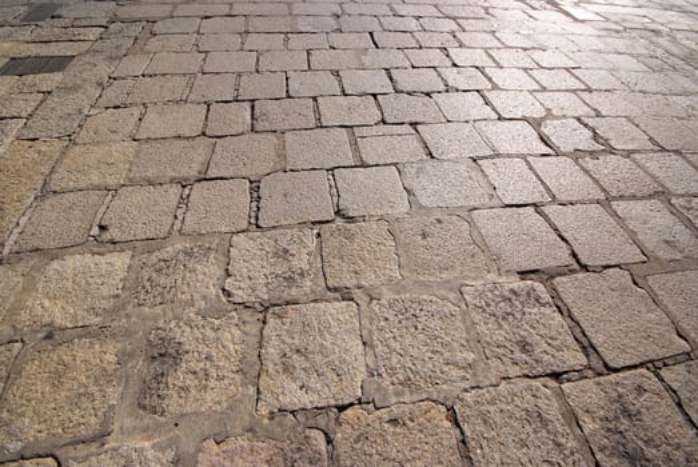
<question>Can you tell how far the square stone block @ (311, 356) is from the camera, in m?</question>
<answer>1.093 m.</answer>
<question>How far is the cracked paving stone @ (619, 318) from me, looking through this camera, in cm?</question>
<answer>121.2 cm.</answer>
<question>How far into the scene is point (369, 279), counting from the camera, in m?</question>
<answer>1.268 m.</answer>
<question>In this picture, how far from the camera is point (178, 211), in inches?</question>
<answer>56.8 in.</answer>
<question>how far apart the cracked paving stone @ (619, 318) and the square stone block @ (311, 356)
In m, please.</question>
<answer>0.882 m.</answer>
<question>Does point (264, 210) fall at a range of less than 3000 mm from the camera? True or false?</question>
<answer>True.</answer>
